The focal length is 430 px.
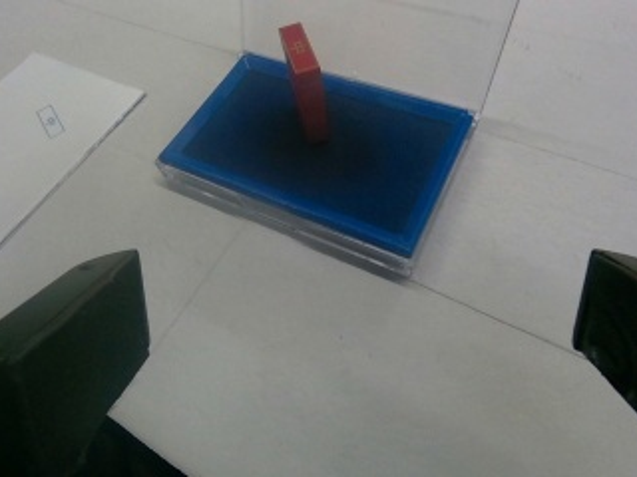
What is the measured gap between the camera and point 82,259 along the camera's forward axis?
0.210 metres

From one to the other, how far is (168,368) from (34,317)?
0.123 m

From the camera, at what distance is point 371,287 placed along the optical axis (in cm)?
18.6

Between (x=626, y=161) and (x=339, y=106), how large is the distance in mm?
139

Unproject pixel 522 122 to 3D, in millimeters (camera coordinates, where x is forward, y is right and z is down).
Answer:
(220, 104, -59)

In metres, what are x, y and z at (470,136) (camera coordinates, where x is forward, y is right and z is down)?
(0.206, 0.073, -0.049)

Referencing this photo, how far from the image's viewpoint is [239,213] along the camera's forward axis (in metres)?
0.212

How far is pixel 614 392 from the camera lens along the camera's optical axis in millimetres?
155

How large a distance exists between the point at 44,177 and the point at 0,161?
36 mm

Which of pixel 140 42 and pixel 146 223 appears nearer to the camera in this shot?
pixel 146 223

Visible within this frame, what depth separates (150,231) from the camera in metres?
0.213

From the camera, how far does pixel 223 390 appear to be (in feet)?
0.563

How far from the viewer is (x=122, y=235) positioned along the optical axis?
0.214m

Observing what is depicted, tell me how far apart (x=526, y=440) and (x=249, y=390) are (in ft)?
0.337

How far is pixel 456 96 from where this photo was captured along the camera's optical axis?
233 millimetres

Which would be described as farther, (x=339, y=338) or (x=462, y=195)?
(x=462, y=195)

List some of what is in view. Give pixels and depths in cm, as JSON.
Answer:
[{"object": "small red block", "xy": [303, 82], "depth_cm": 17.6}]

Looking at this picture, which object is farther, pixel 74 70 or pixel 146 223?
pixel 74 70
